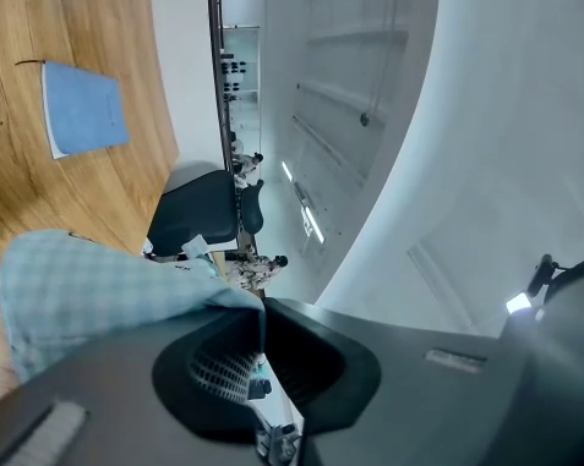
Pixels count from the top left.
Is pixel (408, 73) nearer than 50 centimeters to the camera or not? True or false?
Answer: false
Checking: how far is pixel (416, 212) from my camera right now? [centimeters] Digits only.
Answer: 206
what depth is pixel (279, 107) at
[centimeters] Digits only.
Answer: 488
Which is nearest the camera out of pixel (338, 292) and pixel (425, 253)?
Answer: pixel (425, 253)
For this image, determine the depth of pixel (312, 177). [centimeters] Digits only.
Answer: 495
Estimate the distance that separates pixel (338, 292) and pixel (312, 177). [centimeters] Digits only.
Answer: 308
